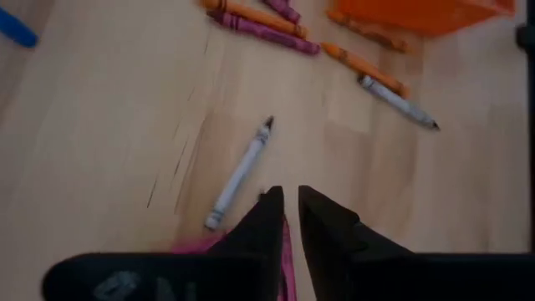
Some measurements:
Can you confirm whether the orange basket @ x=433, y=17 is to the right of the gripper? Answer in JSON.
=> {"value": true}
In the frame, are the jaws right or left of the grey-white crayon @ x=257, y=145? Answer in JSON.
=> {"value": "right"}
Seen in this image, does the magenta crayon @ x=235, y=22 lie right or left of the gripper? Answer in JSON.
=> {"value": "left"}
robot gripper, avoid the orange basket @ x=433, y=17: which vertical image direction? Answer in JSON.
=> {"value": "down"}
Which vertical image direction should the gripper follow to line up with the magenta crayon @ x=235, y=22? Answer in JSON.
=> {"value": "up"}
What vertical direction in the picture is the grey-white crayon @ x=257, y=145 from the magenta crayon @ x=235, y=22, up or down? Answer in JSON.
=> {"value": "down"}
